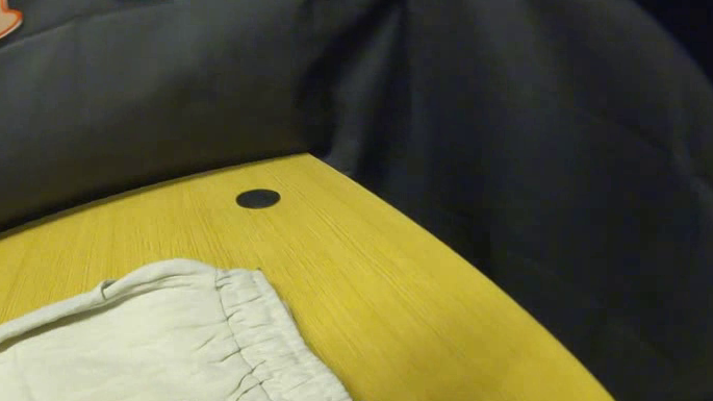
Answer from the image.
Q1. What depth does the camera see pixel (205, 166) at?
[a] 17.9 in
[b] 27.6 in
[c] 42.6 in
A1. a

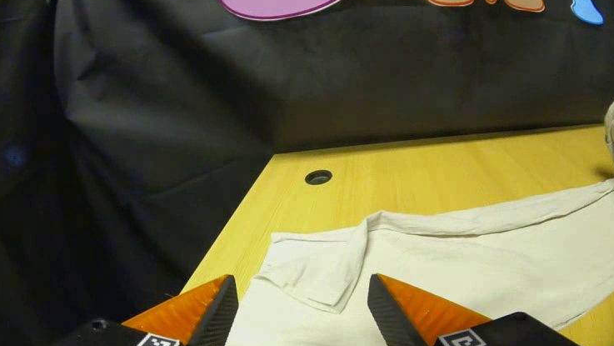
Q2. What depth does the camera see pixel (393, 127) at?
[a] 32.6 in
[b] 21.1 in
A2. b

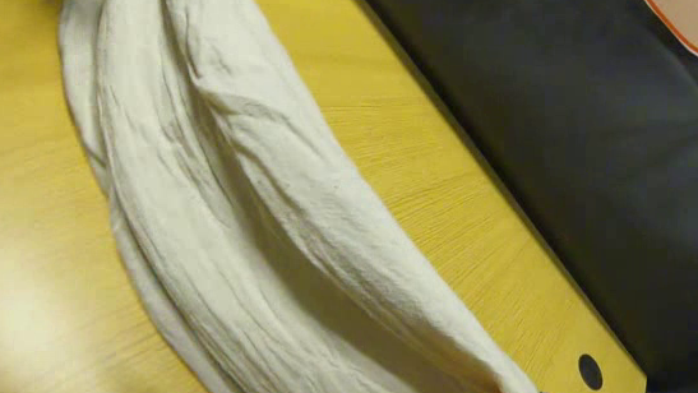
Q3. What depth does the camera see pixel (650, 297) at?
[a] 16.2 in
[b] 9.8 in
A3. a

